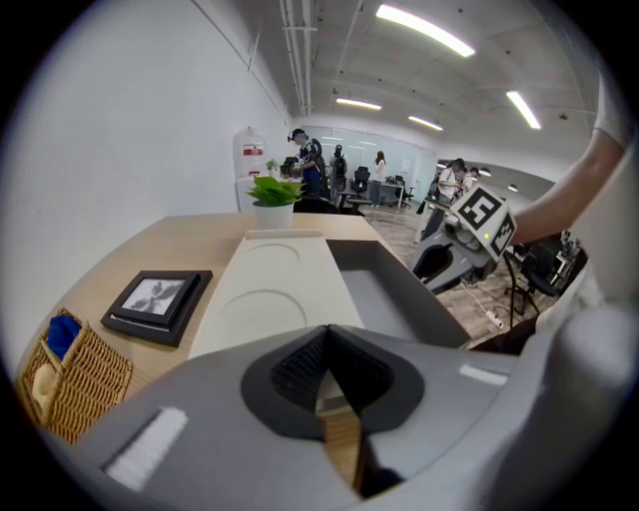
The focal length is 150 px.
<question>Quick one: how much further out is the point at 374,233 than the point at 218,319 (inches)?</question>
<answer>Behind the point at 218,319, at a greater camera distance, sits the point at 374,233, by 14.9 in.</answer>
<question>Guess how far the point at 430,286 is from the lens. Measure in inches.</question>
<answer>The point at 430,286 has a depth from the camera of 7.6 in.</answer>
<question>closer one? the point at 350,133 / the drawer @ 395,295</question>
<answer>In the comparison between the point at 350,133 and the drawer @ 395,295, the closer to the camera is the drawer @ 395,295.</answer>
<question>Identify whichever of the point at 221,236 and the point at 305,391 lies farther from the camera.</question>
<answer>Of the point at 221,236 and the point at 305,391, the more distant from the viewpoint is the point at 221,236.</answer>
